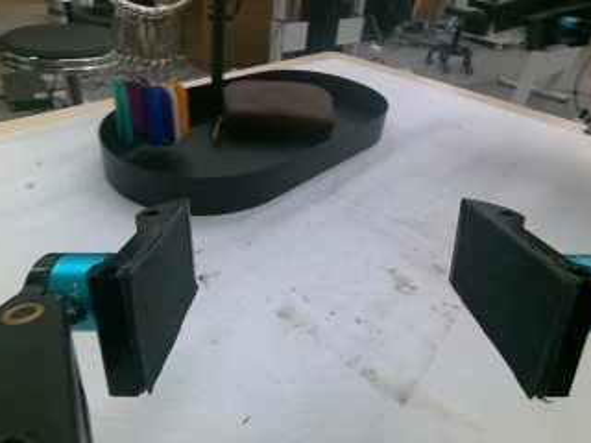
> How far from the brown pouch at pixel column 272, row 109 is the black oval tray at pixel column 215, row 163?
8.0 centimeters
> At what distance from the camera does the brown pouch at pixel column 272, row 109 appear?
36.9 centimeters
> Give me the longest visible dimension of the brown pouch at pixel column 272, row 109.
10.4 centimeters
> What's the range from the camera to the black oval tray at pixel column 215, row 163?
33.3 centimeters
